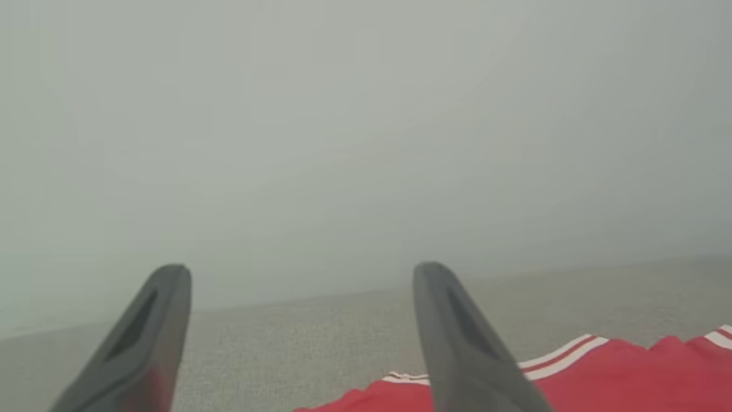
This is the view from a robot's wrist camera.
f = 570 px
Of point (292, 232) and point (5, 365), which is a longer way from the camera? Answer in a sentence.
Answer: Point (292, 232) lies farther out.
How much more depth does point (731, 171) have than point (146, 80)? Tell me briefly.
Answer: 0.124 meters farther.
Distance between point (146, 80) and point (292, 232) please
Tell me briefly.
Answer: approx 0.239 meters
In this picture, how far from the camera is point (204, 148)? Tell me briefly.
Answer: Maybe 0.641 meters.
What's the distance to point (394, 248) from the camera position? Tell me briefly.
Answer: 0.711 meters, roughly.
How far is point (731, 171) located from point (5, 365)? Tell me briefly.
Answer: Around 0.835 meters, point to point.
